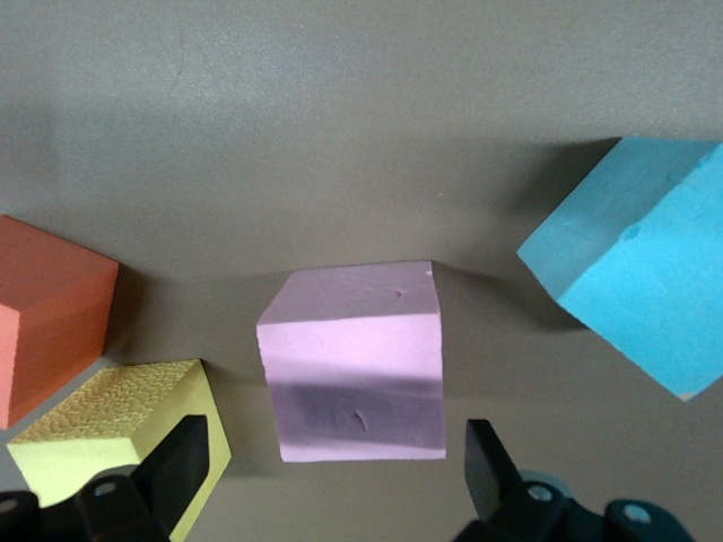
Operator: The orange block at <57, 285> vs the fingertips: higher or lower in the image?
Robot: higher
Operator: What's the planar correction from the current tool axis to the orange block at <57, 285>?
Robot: left 11.9 cm; up 5.7 cm
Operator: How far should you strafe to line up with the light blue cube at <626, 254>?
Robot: right 8.9 cm
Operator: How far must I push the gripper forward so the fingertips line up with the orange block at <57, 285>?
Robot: 2.3 cm
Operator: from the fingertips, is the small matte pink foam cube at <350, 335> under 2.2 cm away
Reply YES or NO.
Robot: NO
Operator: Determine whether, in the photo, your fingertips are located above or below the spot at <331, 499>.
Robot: above
